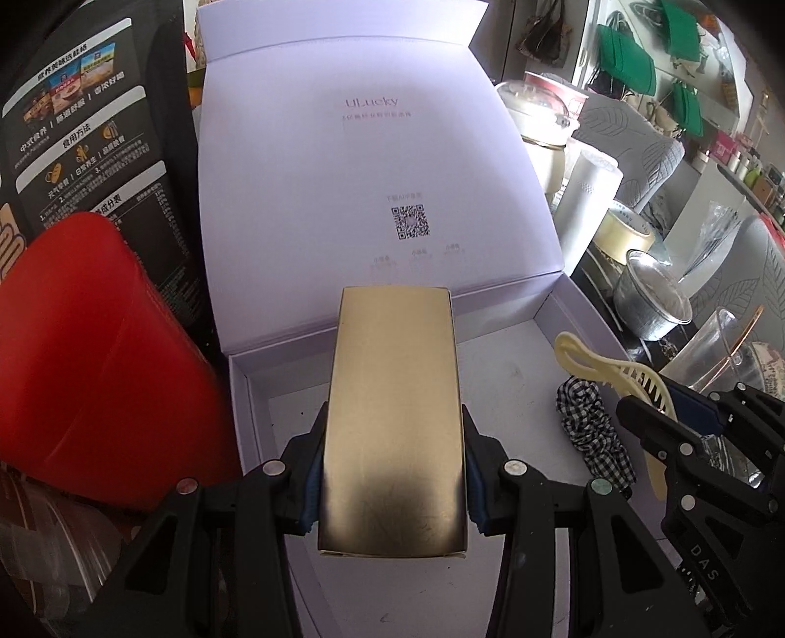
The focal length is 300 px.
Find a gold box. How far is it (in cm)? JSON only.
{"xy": [393, 488], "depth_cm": 8.1}
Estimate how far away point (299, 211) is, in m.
0.14
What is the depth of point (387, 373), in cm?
10.1
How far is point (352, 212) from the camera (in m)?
0.15
